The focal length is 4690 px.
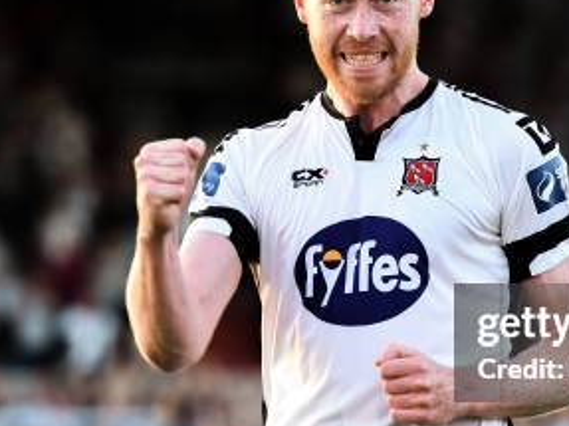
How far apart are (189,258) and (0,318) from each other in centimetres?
2789

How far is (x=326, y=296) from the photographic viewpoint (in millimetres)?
9406

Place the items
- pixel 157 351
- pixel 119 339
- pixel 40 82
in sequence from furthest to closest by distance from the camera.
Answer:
pixel 40 82 > pixel 119 339 > pixel 157 351

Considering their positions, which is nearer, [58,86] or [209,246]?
[209,246]

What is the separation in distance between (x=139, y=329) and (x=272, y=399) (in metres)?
0.52

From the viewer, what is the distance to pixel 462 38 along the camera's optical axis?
48.2 m

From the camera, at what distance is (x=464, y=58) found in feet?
156

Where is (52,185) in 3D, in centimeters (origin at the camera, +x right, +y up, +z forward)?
(-206, 25, 4175)

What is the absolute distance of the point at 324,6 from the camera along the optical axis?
935 centimetres

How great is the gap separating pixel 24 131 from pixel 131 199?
1915 mm

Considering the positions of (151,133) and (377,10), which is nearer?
(377,10)

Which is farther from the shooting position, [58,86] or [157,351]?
[58,86]

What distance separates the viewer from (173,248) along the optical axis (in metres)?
8.96

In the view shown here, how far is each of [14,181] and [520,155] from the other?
32.2 meters

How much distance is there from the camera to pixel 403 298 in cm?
934

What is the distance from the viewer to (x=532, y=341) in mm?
9416

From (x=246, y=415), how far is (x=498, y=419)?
25467 mm

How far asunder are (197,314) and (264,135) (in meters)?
0.71

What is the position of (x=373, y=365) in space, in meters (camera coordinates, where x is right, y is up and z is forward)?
(0.18, -0.30, 9.33)

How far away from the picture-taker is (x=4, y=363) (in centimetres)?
3663

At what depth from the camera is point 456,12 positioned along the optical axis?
49.0 m

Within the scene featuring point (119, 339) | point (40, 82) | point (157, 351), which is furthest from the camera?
point (40, 82)

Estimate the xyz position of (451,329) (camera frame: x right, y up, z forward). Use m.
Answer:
(0.33, -0.23, 9.35)
